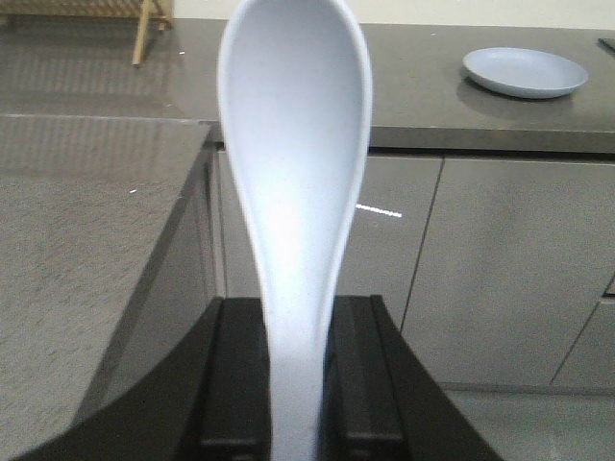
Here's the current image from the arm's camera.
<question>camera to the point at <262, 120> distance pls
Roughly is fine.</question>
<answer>5 inches</answer>
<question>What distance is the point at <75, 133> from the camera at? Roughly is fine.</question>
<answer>30 inches</answer>
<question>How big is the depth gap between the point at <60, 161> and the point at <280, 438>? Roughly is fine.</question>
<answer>23 inches</answer>
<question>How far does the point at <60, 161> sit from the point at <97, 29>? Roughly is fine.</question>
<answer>25 inches</answer>
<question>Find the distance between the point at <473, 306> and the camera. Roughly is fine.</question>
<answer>41 inches</answer>
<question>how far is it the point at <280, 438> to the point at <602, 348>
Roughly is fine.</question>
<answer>50 inches</answer>
